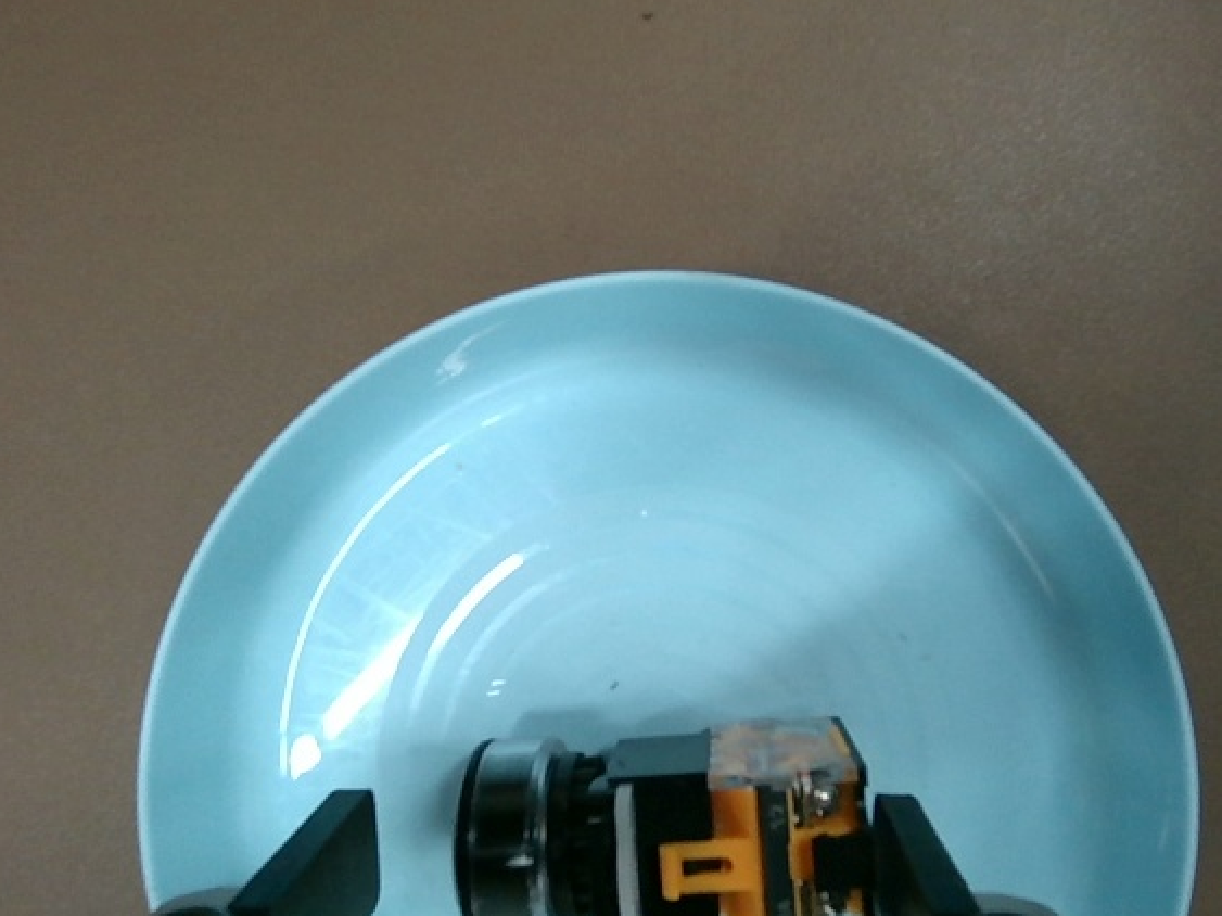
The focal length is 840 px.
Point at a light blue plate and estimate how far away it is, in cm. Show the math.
Location: (606, 509)
Edges: (159, 654), (1173, 654)
Size in pixels = 1173 − 159 = 1014 px
Physical size ≈ 17.7 cm
Distance from the camera = focal length × physical size / size in pixels = 840 × 17.7 / 1014 = 14.7 cm
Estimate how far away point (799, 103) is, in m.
0.165
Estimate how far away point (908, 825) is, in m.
0.137
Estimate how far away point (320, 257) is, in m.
0.167
